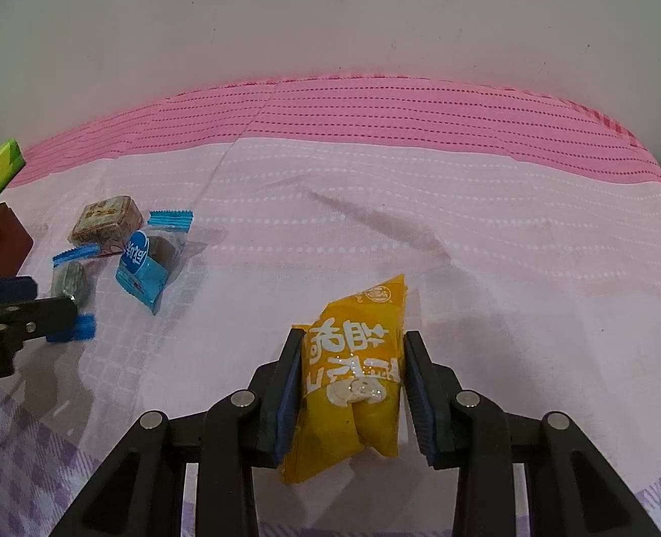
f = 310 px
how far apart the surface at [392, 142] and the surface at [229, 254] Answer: 15.3 centimetres.
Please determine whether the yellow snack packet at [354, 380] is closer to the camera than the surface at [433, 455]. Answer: Nope.
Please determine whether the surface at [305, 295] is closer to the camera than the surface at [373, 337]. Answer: Nope.
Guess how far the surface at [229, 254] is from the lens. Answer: 16.4 centimetres.
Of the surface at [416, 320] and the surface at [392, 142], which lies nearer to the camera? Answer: The surface at [416, 320].
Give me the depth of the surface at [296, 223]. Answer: 17.4 centimetres.
